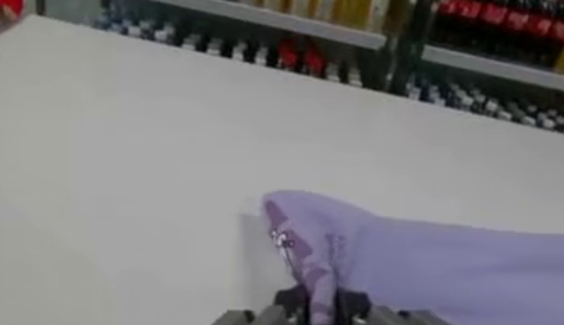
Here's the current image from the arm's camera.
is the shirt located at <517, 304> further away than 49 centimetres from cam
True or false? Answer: False.
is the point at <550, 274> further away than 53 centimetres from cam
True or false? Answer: False.
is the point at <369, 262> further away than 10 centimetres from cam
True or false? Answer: True.
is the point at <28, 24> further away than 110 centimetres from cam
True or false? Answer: False.
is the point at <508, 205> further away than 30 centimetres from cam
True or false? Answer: True.
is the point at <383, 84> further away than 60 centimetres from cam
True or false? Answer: True.
